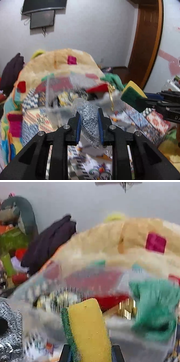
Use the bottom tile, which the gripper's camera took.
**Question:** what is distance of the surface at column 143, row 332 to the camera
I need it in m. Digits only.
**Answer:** 0.169

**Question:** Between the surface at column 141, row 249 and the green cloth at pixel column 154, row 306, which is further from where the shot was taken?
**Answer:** surface at column 141, row 249

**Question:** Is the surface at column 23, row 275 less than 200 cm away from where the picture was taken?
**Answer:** yep

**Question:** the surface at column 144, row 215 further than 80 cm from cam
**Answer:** yep

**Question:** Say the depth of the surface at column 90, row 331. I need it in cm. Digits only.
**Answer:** 11.0

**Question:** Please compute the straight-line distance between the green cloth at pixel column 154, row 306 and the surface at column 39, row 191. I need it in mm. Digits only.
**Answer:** 1842

